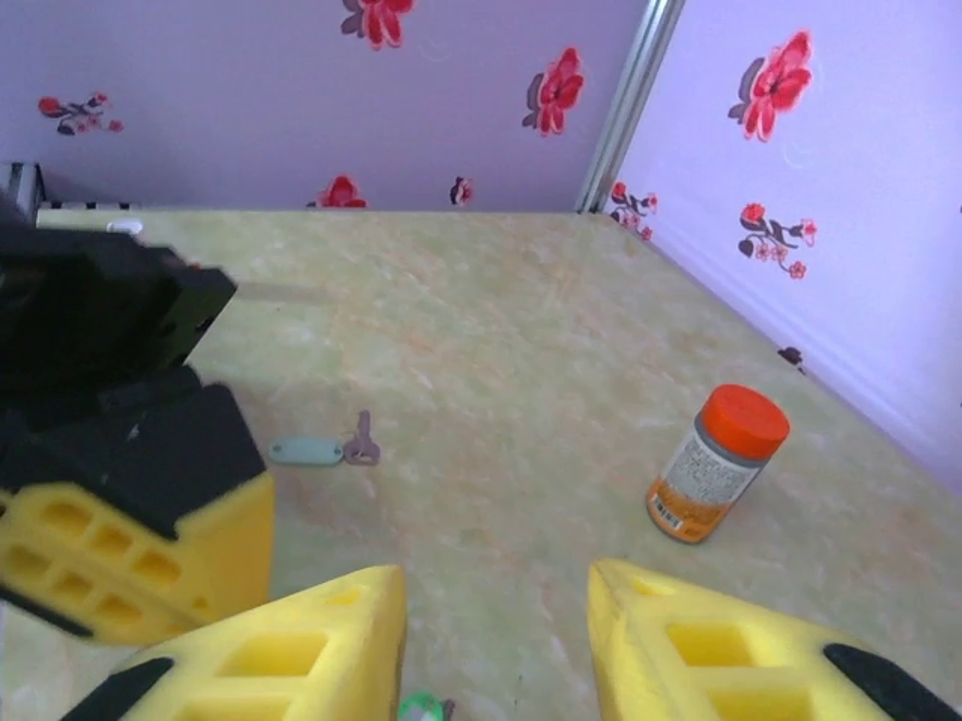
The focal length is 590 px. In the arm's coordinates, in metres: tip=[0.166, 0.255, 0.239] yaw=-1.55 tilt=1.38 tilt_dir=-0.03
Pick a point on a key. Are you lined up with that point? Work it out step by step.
Key: at (323, 448)
Spot straight below the gripper: below the picture
Gap right in the picture ~ -0.060 m
Gap up in the picture ~ 0.235 m
Picture right, in the arm's axes = (cos(yaw), sin(yaw)) = (cos(-1.55), sin(-1.55)) = (0.021, -1.000)
Picture up, in the arm's axes = (-sin(yaw), cos(yaw)) = (1.000, 0.021)
Move = gap right * picture right + gap up * picture up = -0.060 * (0.021, -1.000) + 0.235 * (1.000, 0.021) = (0.234, 0.065) m
Goal = tip + move = (0.166, 0.255) + (0.234, 0.065) = (0.400, 0.320) m
Distance to move = sqrt(0.234**2 + 0.065**2) = 0.243 m
Lined up (within 0.02 m)? 0.243 >= 0.02, so no
